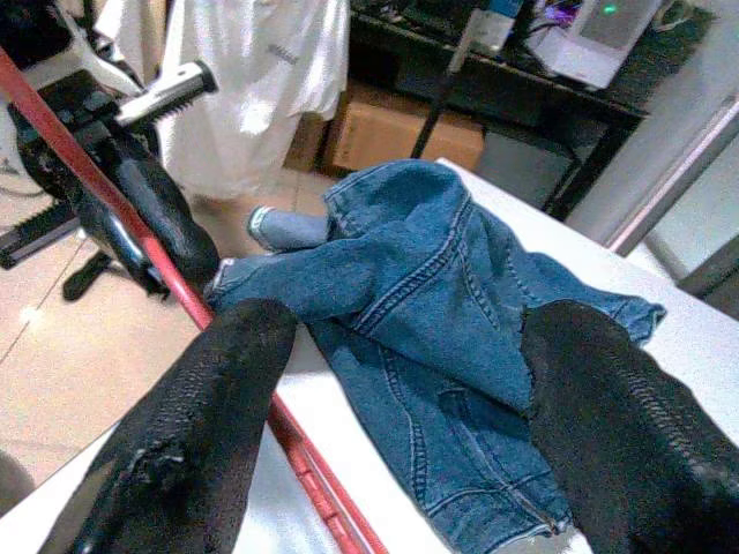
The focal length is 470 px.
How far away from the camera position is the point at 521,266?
0.410 meters

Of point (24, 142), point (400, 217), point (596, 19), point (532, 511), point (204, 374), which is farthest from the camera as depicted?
point (596, 19)

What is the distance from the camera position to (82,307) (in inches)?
44.39

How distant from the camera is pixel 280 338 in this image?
0.094m

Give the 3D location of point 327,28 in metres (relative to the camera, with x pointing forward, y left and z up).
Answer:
(0.986, 0.092, 0.531)

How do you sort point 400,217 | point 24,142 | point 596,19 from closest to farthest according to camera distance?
point 24,142 → point 400,217 → point 596,19

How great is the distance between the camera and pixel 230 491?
0.068 metres

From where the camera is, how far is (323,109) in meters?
1.060

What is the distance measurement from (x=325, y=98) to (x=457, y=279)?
88.1 centimetres

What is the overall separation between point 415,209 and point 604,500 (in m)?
0.277

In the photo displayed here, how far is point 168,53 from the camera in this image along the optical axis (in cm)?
91.8

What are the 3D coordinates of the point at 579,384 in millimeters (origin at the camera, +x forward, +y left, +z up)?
(76, -35, -18)

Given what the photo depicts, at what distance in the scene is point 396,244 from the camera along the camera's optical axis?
0.268 metres

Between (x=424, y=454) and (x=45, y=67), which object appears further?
(x=424, y=454)

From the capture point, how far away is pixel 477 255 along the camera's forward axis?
0.989ft

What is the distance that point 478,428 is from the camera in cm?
28.3

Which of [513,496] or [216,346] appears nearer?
[216,346]

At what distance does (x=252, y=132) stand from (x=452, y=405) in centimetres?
87.8

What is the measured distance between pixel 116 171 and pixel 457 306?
190mm

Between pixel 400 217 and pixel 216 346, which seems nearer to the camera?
pixel 216 346

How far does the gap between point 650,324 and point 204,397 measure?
385 millimetres

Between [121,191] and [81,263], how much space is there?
126.9 cm

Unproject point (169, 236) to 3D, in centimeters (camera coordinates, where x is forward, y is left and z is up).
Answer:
(14.3, 6.3, 1.2)
